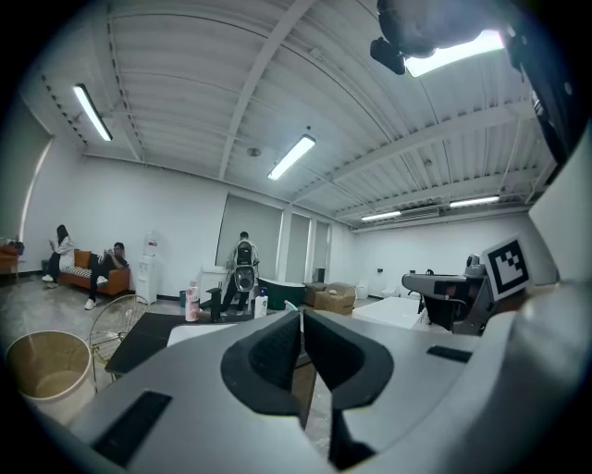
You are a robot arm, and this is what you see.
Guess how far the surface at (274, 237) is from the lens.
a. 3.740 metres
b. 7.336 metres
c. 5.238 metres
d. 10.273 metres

a. 3.740 metres

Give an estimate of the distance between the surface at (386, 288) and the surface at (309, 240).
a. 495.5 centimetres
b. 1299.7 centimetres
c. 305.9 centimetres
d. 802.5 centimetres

c. 305.9 centimetres

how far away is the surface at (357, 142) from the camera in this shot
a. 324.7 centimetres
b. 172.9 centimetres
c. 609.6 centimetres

b. 172.9 centimetres

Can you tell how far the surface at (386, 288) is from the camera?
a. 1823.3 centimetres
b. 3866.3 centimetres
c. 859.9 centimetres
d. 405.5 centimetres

d. 405.5 centimetres

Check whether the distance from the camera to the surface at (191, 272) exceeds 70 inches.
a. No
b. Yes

b. Yes

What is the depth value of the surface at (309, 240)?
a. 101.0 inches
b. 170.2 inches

b. 170.2 inches

